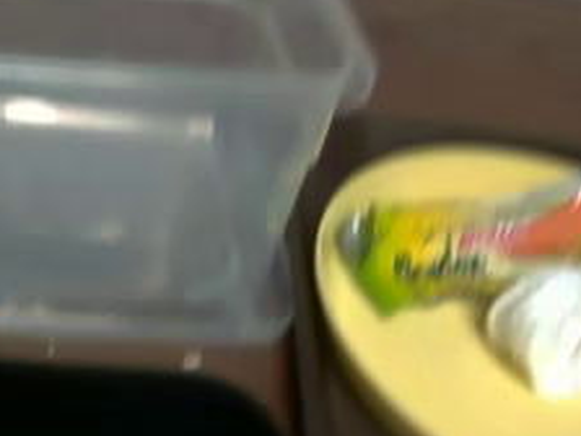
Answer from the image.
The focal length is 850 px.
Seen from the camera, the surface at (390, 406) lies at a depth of 28.1 centimetres.
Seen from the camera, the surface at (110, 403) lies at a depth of 23.0 centimetres.
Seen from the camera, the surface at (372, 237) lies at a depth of 32.9 centimetres.
